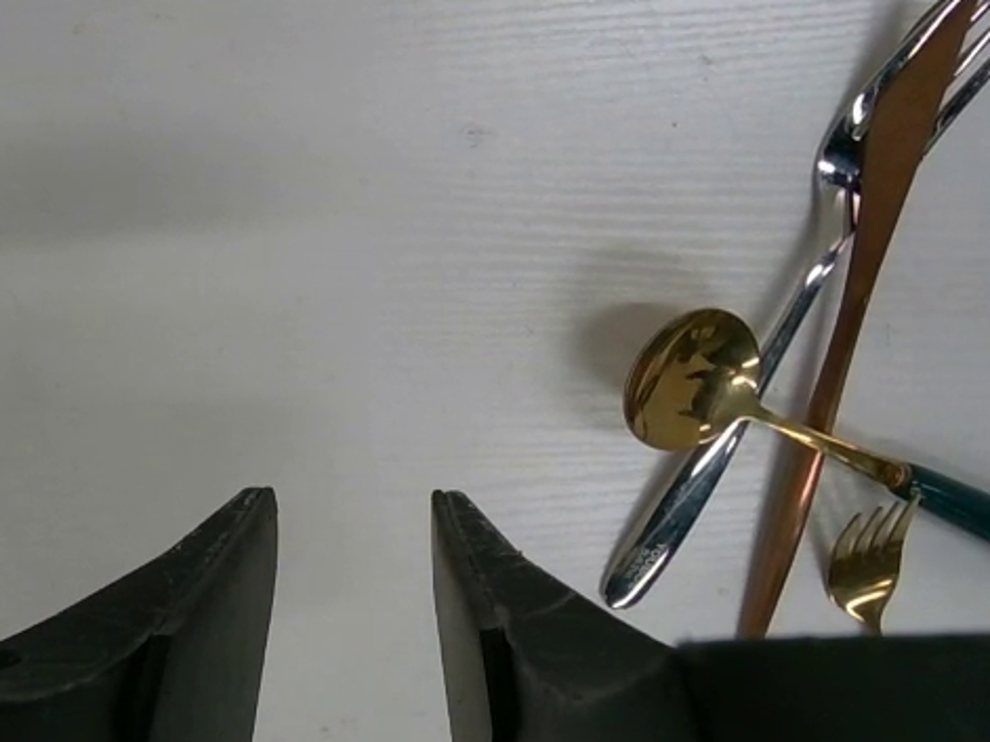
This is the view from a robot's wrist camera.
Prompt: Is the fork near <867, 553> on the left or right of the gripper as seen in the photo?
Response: I'd say right.

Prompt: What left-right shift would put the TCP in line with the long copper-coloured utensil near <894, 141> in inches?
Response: Roughly 5.4 inches right for the long copper-coloured utensil near <894, 141>.

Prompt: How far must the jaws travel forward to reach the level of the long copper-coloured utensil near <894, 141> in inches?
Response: 4.1 inches more.

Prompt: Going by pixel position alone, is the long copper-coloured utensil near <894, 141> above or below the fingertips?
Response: In the camera image, the long copper-coloured utensil near <894, 141> is above the fingertips.

